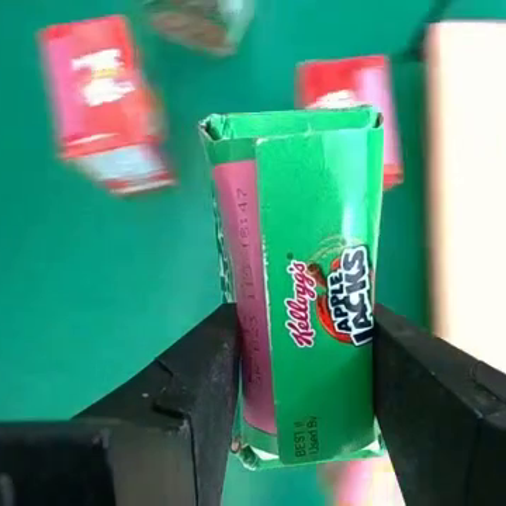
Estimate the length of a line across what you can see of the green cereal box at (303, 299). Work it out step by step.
Actual size ≈ 7.1 cm
Edges: (290, 111), (315, 462)
Size in pixels = √((315 - 290)² + (462 - 111)²) = 352 px
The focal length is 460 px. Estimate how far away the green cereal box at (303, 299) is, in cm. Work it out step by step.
Distance = focal length · actual size / size in pixels = 460 · 7.1 / 352 = 9.3 cm
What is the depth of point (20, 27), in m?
0.375
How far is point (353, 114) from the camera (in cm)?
9.0
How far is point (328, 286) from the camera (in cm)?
9.0
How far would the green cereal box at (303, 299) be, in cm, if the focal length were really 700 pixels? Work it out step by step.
Distance = focal length · actual size / size in pixels = 700 · 7.1 / 352 = 14.1 cm
